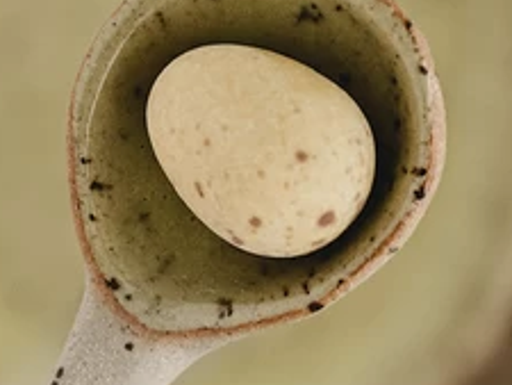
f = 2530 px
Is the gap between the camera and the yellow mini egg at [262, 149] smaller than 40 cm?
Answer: Yep.
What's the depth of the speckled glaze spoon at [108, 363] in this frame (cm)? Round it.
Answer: The camera is separated from the speckled glaze spoon at [108, 363] by 23 cm.
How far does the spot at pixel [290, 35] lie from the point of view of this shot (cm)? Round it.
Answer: The z-distance from the camera to the spot at pixel [290, 35] is 22 cm.
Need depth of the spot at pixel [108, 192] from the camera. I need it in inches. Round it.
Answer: From the lens, the spot at pixel [108, 192] is about 9 in away.
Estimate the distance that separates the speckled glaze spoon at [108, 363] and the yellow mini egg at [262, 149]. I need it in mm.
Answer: A straight line from the speckled glaze spoon at [108, 363] to the yellow mini egg at [262, 149] would be 26 mm long.
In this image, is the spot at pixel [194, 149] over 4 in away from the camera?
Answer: Yep.
